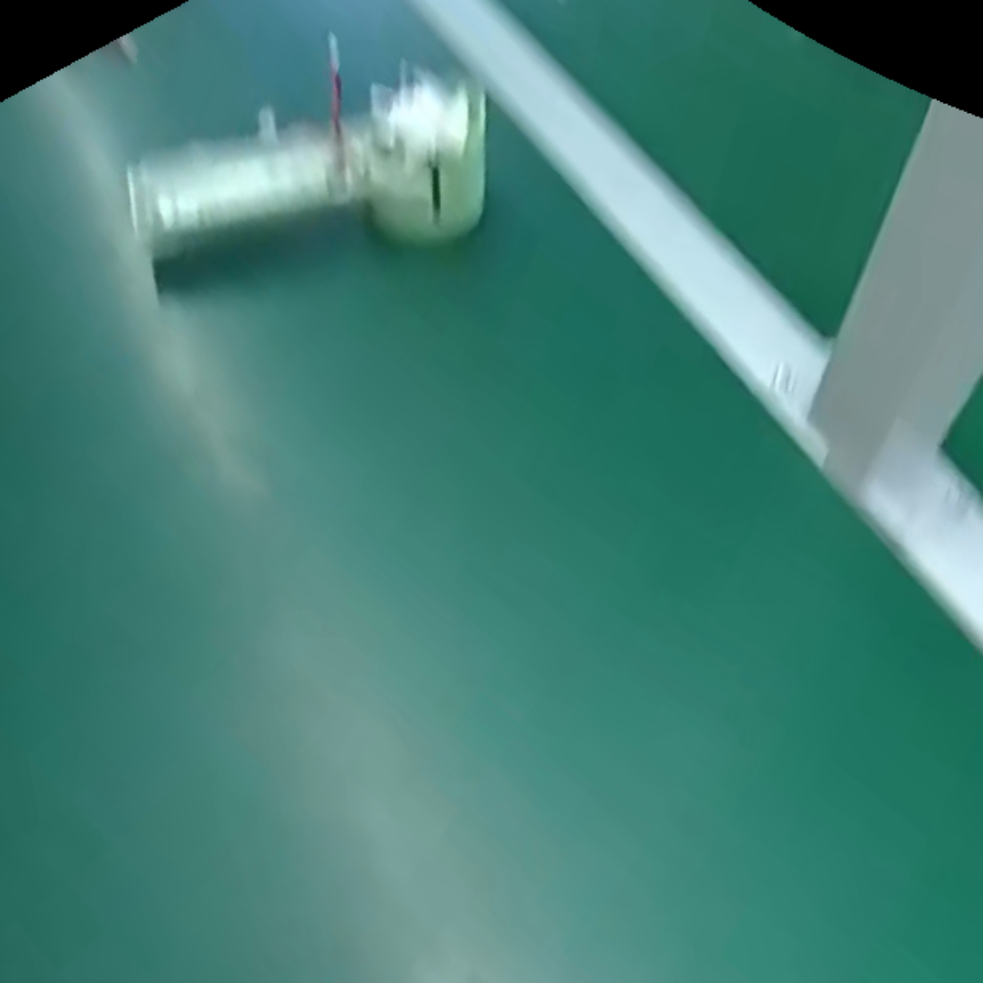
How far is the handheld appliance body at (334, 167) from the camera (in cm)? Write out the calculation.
Edge pixels: (125, 173), (486, 153)
True span ≈ 17.8 cm
Apparent span = sqrt((486 - 125)^2 + (173 - 153)^2) = 362 px
Focal length ≈ 990 px
Distance from the camera = focal length * true span / apparent span = 990 * 17.8 / 362 = 48.7 cm
